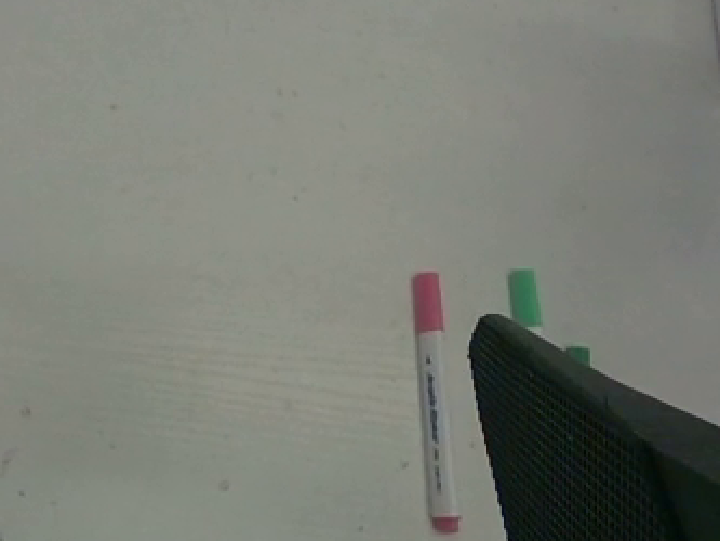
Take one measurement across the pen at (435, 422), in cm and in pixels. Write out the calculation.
Actual span ≈ 12.3 cm
Edge pixels: (423, 273), (445, 532)
Span in pixels = √((445 - 423)² + (532 - 273)²) = 260 px
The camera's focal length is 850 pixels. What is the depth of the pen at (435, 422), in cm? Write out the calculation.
Depth = focal length × actual span / span in pixels = 850 × 12.3 / 260 = 40.2 cm
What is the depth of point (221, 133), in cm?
42.9
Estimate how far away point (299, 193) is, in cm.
42.7
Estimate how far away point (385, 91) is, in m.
0.456
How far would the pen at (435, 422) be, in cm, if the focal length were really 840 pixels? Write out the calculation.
Depth = focal length × actual span / span in pixels = 840 × 12.3 / 260 = 39.7 cm
